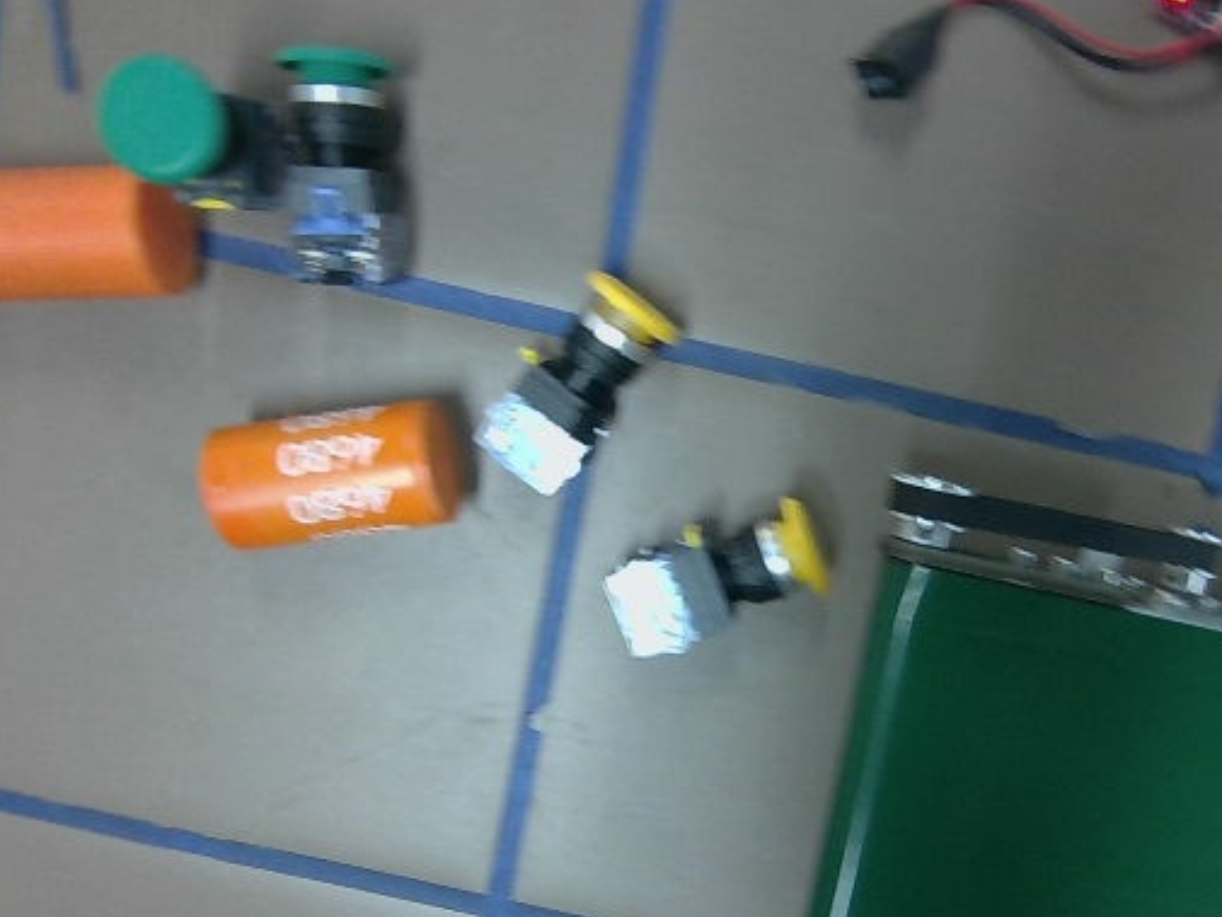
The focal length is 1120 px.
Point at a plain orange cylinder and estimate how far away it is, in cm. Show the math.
Position in the image: (32, 233)
Endpoints: (66, 169), (69, 297)
Span in pixels = sqrt((69 - 66)^2 + (297 - 169)^2) = 128 px
Actual span: about 4.3 cm
Depth = focal length * actual span / span in pixels = 1120 * 4.3 / 128 = 37.6 cm
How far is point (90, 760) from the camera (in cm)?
45.5
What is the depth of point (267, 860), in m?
0.462
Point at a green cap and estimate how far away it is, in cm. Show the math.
Position in the image: (163, 117)
Endpoints: (100, 118), (226, 118)
Span in pixels = 226 - 100 = 126 px
Actual span: about 3.8 cm
Depth = focal length * actual span / span in pixels = 1120 * 3.8 / 126 = 33.8 cm
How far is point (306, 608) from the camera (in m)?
0.445
